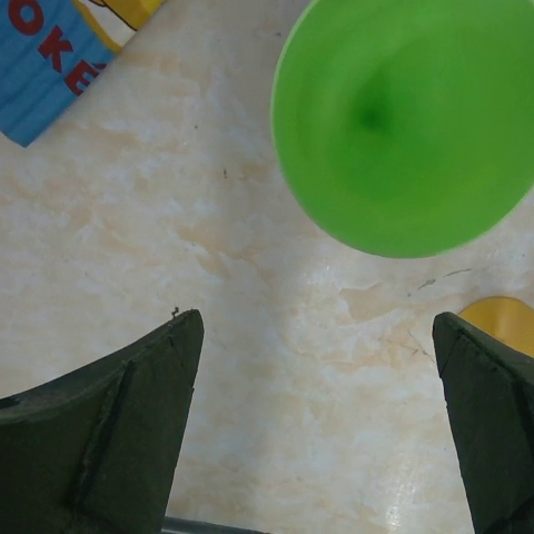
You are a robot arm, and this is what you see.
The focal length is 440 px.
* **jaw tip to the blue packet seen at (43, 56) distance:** 241mm.
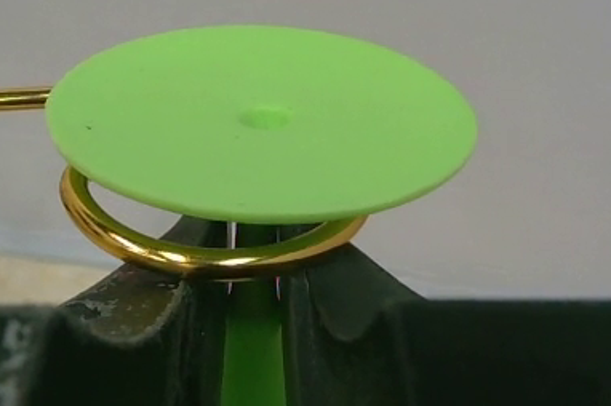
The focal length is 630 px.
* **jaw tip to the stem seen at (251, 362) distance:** 50mm.
